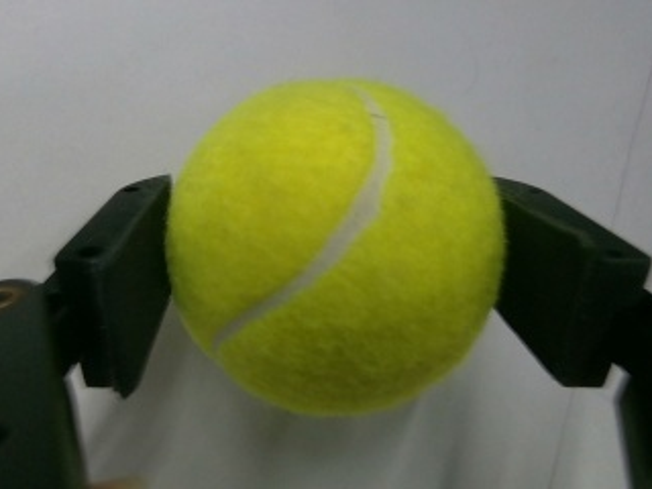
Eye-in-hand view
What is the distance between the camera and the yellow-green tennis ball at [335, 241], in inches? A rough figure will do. It's 3 in away.
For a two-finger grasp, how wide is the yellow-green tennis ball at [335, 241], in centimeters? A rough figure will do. Somewhere near 6 cm.
